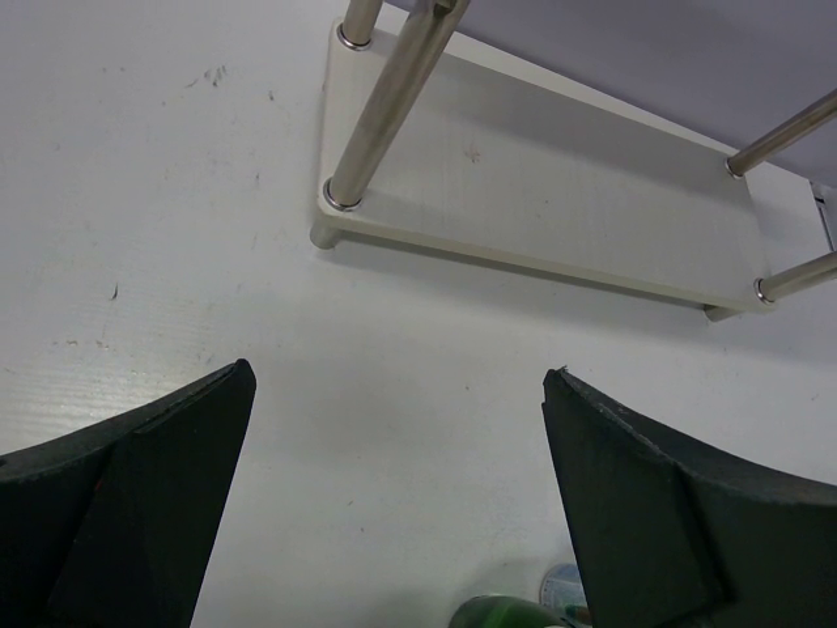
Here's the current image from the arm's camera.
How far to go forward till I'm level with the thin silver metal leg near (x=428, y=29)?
0.174 m more.
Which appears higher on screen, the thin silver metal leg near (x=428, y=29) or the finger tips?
In the photo, the thin silver metal leg near (x=428, y=29) appears higher than the finger tips.
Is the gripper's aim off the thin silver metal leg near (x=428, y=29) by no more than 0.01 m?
No.
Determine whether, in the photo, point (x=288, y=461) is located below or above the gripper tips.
In the photo, point (x=288, y=461) is below the gripper tips.
